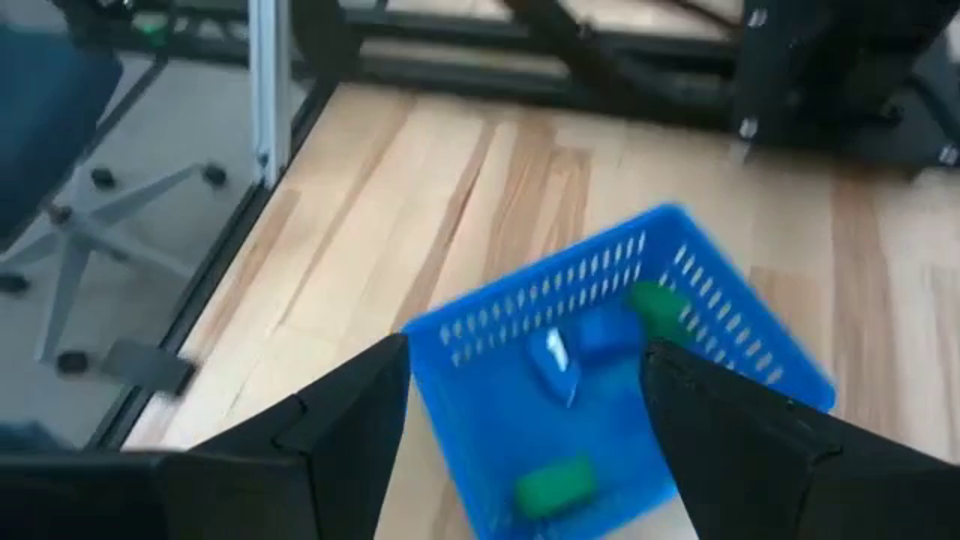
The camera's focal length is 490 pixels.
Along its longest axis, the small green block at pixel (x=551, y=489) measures 0.04 m.
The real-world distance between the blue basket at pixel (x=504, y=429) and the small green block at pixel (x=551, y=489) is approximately 0.05 m.
